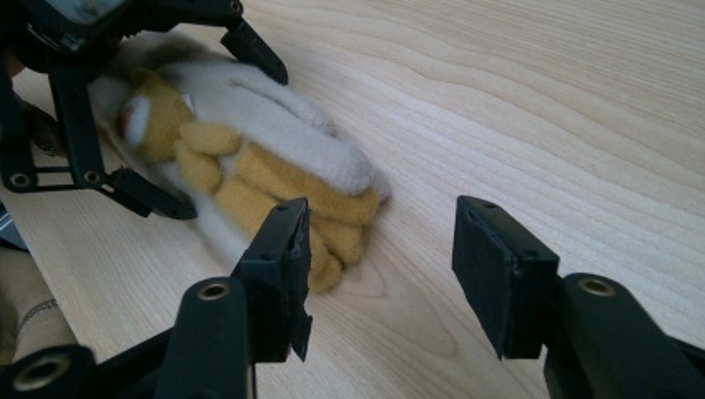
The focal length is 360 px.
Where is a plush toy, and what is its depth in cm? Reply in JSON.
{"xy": [236, 140], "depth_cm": 16.5}
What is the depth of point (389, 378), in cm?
14.3
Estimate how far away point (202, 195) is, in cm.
17.4
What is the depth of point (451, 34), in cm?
21.8
